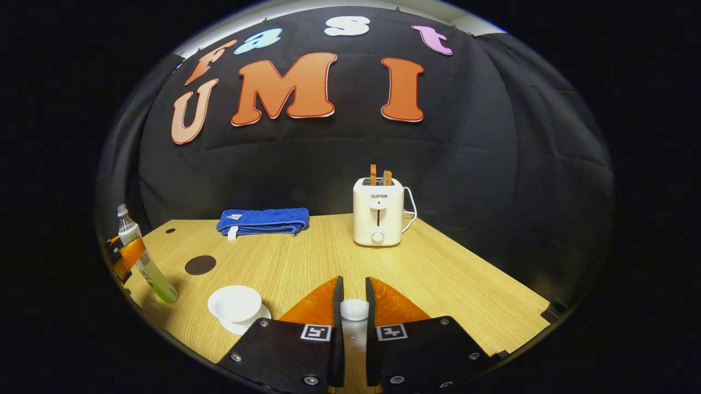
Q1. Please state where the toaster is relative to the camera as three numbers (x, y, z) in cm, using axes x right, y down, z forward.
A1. [6.3, -0.4, 40.1]

